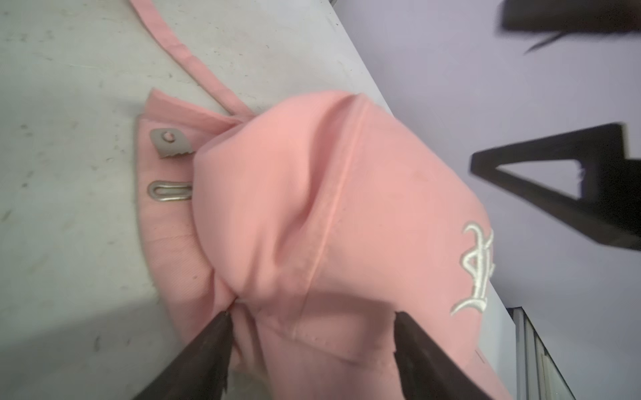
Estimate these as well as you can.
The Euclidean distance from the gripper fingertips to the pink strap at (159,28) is 21.0 cm.
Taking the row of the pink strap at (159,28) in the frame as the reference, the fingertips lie below it.
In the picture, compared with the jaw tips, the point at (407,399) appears lower.
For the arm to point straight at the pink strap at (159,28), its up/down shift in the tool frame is 11.7 cm up.
